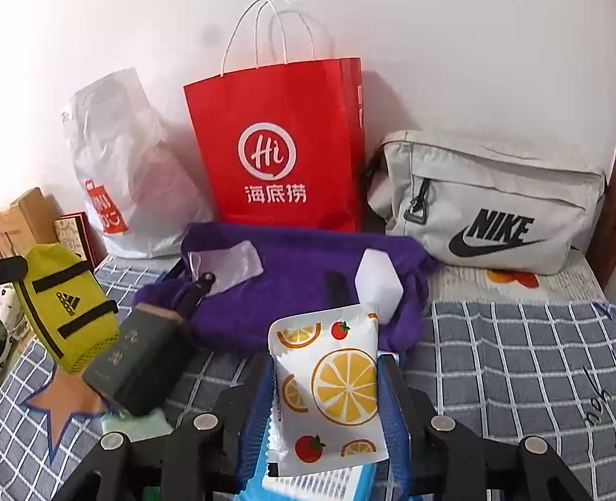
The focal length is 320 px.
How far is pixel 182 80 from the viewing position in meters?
0.497

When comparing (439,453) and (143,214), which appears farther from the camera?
(143,214)

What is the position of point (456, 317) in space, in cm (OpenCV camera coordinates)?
(17.4, 7.6, 34.0)

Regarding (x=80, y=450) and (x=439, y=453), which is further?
(x=80, y=450)

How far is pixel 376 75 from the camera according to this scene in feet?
1.417

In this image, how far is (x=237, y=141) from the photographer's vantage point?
42.4 cm

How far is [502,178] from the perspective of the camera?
0.349 metres

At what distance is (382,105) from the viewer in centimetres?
45.6

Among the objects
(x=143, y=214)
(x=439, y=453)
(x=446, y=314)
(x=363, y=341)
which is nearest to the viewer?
(x=439, y=453)

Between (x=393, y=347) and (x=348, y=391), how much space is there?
7.88 inches

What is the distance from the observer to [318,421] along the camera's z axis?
10.1 cm

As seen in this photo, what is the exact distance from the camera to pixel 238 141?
42.3 centimetres

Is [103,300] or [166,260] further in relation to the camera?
[166,260]

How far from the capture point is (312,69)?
1.124 ft

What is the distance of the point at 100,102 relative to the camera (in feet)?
1.127

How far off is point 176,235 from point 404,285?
36.5 centimetres

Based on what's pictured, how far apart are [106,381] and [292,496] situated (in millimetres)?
213

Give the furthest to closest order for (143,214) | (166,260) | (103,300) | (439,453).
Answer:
(166,260), (143,214), (103,300), (439,453)

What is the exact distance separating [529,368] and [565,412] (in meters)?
0.069

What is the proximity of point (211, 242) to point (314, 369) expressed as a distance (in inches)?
16.60

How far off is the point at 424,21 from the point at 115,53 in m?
0.582

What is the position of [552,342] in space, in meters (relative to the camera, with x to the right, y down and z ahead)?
(0.291, 0.103, 0.286)

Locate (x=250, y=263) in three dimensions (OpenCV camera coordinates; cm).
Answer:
(-8.4, 1.8, 46.2)
